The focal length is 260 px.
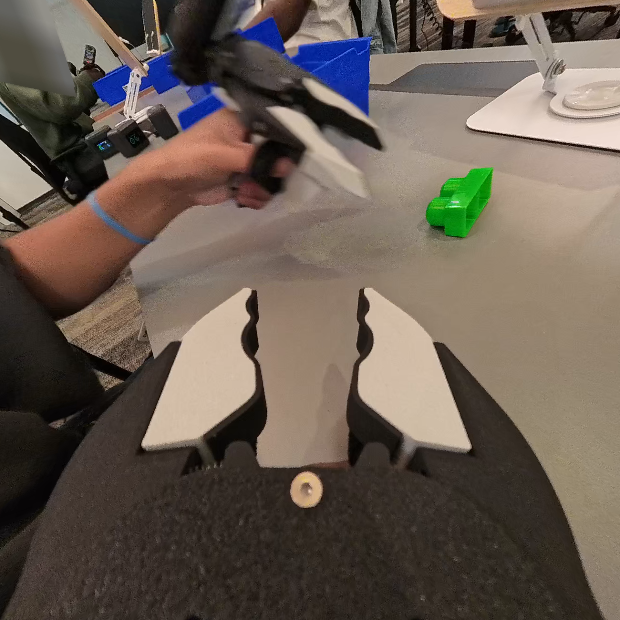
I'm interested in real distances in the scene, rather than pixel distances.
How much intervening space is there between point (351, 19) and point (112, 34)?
2.840ft

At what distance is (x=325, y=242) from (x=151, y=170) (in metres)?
0.183

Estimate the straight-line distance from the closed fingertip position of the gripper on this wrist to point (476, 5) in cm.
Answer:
35.2

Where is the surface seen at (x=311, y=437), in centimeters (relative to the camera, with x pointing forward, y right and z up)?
(18.4, 0.1, -9.0)

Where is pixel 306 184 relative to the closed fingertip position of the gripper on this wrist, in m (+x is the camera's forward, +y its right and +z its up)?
(0.062, -0.002, 0.089)

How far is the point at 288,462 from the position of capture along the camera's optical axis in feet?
0.588

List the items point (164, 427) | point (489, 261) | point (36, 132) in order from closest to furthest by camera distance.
1. point (164, 427)
2. point (489, 261)
3. point (36, 132)

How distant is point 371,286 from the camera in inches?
9.73

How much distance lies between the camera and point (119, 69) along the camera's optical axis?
1344 mm

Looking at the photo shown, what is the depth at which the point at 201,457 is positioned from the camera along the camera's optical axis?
62 millimetres

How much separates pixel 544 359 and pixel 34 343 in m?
0.465

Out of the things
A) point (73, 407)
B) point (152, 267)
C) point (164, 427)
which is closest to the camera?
point (164, 427)

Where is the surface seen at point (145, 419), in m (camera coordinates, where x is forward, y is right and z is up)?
(0.065, -0.041, -0.028)

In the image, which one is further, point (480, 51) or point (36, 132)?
point (36, 132)

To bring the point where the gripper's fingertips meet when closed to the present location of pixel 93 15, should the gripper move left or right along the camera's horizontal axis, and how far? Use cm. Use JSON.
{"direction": "left", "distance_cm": 64.0}

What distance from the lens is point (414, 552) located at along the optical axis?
0.042 meters

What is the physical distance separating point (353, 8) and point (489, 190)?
4.410ft

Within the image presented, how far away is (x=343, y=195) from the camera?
1.150 feet

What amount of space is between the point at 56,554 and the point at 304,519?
0.042 m

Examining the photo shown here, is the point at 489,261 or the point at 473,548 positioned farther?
the point at 489,261

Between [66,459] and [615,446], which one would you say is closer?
[615,446]

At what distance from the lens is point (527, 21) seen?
0.881ft

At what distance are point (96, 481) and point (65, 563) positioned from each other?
0.51 inches

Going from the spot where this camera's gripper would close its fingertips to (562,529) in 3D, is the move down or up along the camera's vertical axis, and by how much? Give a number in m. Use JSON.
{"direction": "down", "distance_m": 0.050}

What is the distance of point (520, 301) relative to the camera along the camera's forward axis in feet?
0.646

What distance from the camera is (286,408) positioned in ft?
0.661

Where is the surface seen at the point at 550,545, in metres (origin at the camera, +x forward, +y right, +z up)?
(0.046, 0.042, -0.041)
